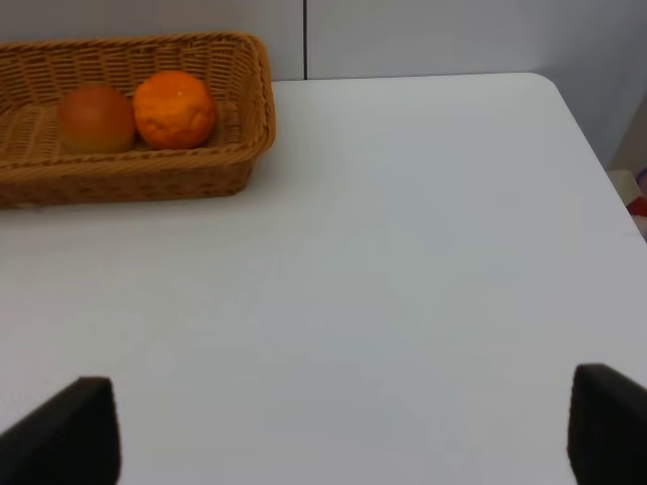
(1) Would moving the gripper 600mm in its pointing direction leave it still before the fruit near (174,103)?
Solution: no
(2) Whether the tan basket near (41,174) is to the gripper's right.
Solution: no
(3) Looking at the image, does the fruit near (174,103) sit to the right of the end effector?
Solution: no
